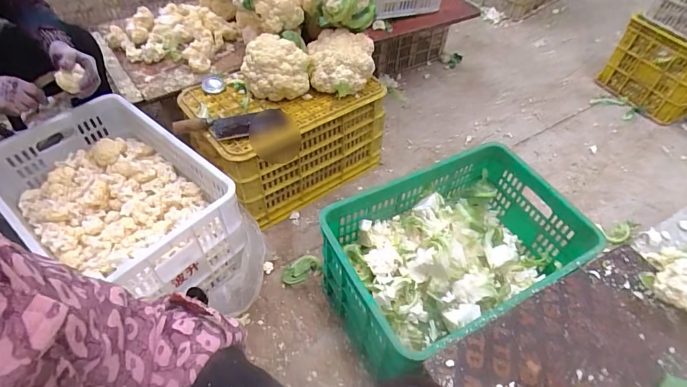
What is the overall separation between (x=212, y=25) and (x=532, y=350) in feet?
4.040

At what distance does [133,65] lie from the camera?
47.31 inches

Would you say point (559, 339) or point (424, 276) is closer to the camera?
point (559, 339)

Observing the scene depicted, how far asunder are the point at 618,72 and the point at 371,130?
1.253 m

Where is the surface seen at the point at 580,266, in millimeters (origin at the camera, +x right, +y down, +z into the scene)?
(470, 144, 776)

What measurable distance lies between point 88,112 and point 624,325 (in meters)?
1.296

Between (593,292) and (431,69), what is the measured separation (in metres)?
1.288

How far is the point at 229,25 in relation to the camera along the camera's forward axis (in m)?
1.317

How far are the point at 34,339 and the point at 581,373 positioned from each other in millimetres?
735

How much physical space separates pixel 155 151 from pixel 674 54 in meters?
1.891

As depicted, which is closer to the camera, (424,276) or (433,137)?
(424,276)

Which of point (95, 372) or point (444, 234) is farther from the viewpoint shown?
point (444, 234)

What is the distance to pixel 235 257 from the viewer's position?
1009mm

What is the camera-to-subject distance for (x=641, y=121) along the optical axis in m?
1.611

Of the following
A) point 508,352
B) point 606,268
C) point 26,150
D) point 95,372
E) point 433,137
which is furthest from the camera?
point 433,137

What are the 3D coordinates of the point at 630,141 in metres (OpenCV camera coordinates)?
(1.123, -0.203, 1.519)

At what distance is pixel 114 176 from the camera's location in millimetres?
997

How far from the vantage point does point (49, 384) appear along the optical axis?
20.4 centimetres

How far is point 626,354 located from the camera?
2.179ft

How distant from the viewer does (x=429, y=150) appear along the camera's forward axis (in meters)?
1.427

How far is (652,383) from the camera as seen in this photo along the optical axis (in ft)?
2.074

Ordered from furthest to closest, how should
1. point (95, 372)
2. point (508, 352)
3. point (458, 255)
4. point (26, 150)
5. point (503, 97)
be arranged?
point (503, 97), point (26, 150), point (458, 255), point (508, 352), point (95, 372)

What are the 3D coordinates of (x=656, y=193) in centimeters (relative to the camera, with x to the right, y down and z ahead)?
(108.3, 0.0, 134.0)
